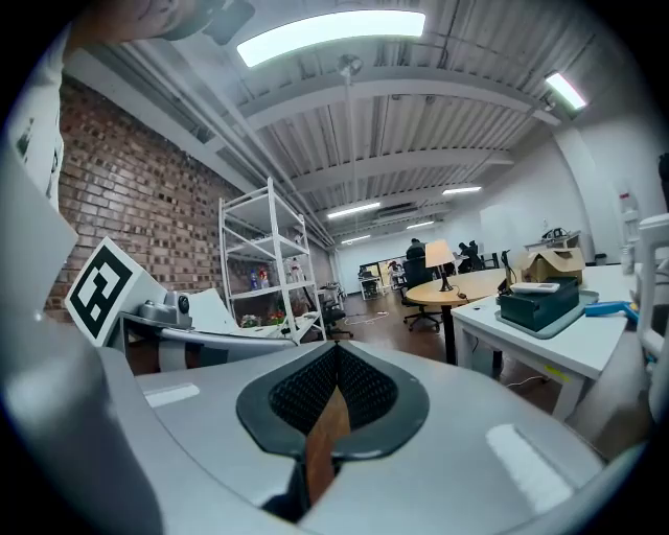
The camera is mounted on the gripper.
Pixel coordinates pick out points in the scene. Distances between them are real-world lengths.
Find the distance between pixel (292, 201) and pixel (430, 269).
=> Approx. 2.7 meters.
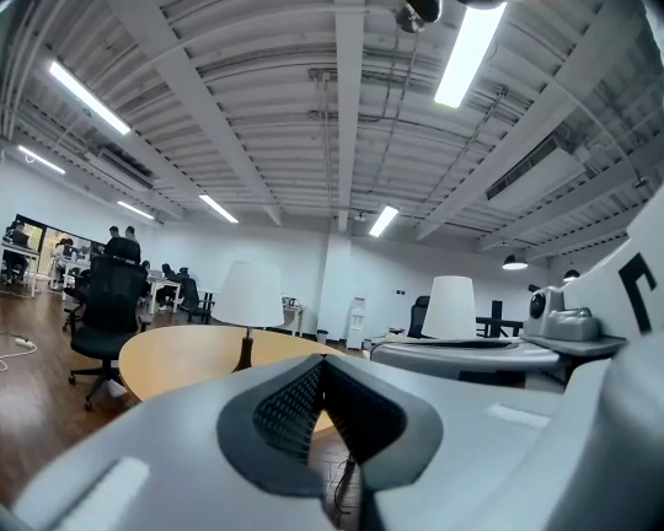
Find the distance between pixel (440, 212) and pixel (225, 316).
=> Approx. 3.8 meters.
